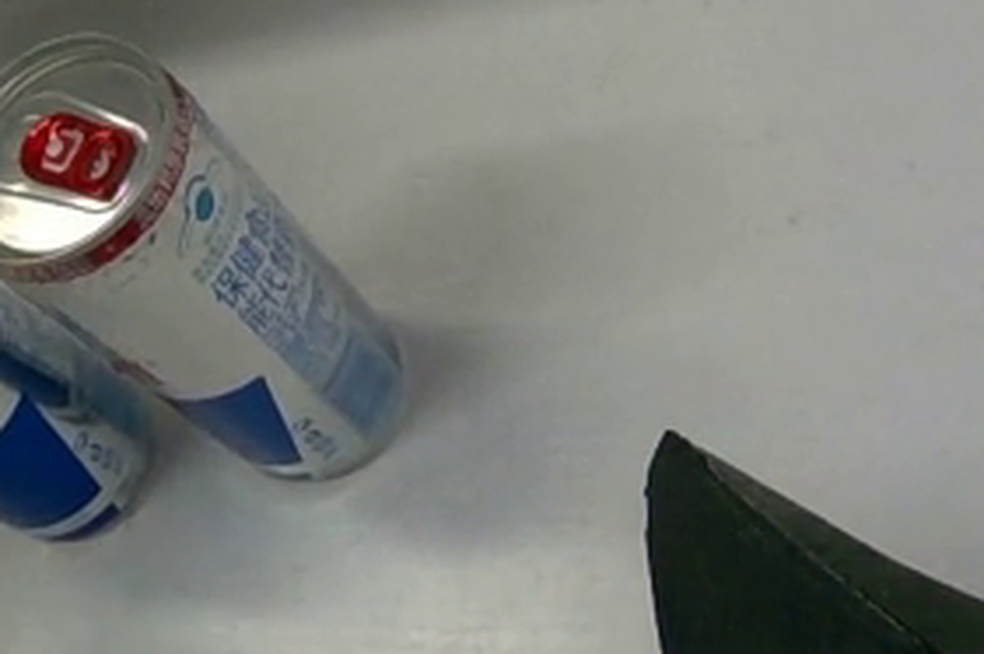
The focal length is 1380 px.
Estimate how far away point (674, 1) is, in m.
0.381
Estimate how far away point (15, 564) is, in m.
0.390
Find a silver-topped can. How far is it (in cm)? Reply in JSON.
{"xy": [99, 194], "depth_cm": 25.7}
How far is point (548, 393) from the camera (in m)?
0.348
